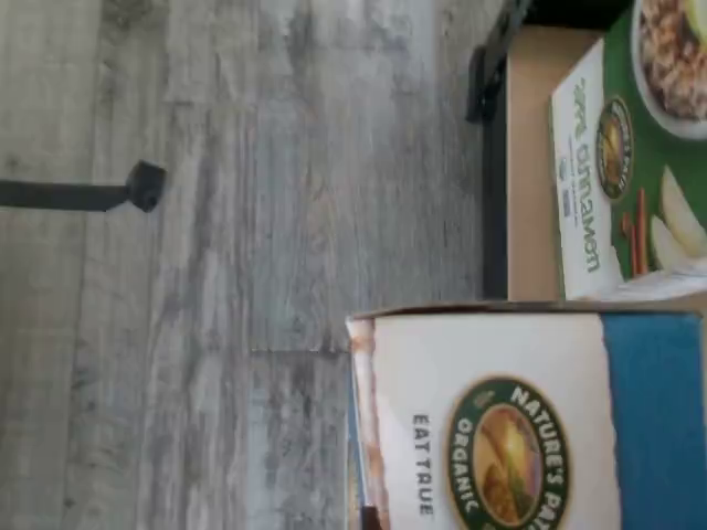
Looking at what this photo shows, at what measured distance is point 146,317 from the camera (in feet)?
1.50

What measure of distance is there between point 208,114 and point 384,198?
0.465ft

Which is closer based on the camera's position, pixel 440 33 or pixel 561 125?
pixel 561 125

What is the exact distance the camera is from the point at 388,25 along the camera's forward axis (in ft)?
1.65

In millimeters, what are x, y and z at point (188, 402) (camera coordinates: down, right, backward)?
(84, -117, -448)

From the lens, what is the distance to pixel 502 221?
1.361 ft

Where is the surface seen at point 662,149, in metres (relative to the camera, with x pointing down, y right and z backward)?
(-0.052, 0.123, -0.275)

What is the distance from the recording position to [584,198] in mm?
349

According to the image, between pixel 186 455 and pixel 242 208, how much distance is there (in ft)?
0.57

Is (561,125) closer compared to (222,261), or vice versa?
(561,125)

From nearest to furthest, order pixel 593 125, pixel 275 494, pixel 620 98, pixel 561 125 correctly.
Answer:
pixel 620 98, pixel 593 125, pixel 561 125, pixel 275 494

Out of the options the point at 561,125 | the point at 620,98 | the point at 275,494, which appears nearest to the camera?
the point at 620,98

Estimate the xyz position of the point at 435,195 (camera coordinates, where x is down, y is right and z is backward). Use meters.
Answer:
(-0.059, 0.053, -0.481)

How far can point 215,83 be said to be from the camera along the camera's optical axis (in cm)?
48.8

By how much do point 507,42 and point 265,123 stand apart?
18.1cm

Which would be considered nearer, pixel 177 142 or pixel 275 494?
pixel 275 494

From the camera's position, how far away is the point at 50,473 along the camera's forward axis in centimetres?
43.8

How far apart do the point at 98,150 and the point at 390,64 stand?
220 millimetres

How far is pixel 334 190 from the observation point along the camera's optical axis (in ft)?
1.57

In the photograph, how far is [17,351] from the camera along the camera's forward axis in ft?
1.48

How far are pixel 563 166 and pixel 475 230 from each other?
108mm

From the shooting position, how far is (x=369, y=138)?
486 millimetres

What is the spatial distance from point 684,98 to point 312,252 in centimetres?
26.9
